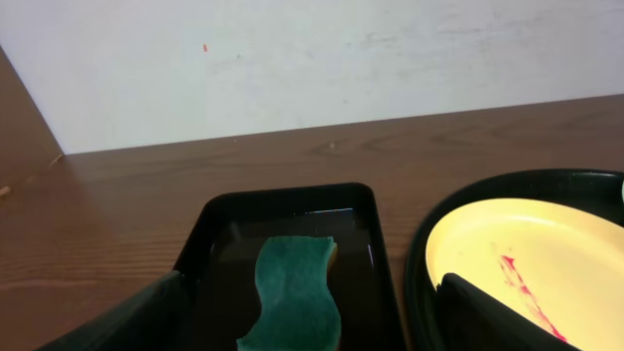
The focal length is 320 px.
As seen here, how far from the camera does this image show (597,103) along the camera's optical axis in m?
0.55

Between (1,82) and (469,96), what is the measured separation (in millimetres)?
829

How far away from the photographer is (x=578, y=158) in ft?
1.37

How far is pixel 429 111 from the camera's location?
1.980 feet

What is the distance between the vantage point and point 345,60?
21.81 inches

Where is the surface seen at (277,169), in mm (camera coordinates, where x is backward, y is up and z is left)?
(-498, 10, 53)

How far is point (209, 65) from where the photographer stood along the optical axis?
1.831 ft

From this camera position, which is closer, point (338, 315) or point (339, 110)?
point (338, 315)

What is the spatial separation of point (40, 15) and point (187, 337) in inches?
22.78

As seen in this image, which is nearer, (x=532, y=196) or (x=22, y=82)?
(x=532, y=196)

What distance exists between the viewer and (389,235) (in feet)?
1.13

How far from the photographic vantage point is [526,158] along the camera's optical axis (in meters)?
0.43

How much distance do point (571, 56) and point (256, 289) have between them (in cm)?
64.2

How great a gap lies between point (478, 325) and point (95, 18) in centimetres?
66.1

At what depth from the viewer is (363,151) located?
0.51m

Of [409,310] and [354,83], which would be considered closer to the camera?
[409,310]

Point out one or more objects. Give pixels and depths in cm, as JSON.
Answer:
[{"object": "yellow plate", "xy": [530, 269], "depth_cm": 27.6}]

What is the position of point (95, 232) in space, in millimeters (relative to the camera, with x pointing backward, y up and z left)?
(-419, -75, 283)
